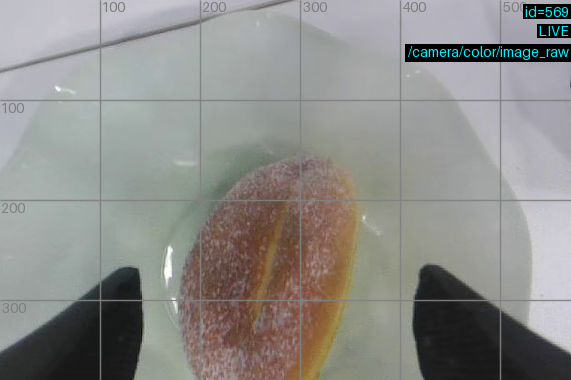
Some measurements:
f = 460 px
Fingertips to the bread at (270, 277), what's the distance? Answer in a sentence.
From the end effector fingertips to the bread at (270, 277) it is 39mm.
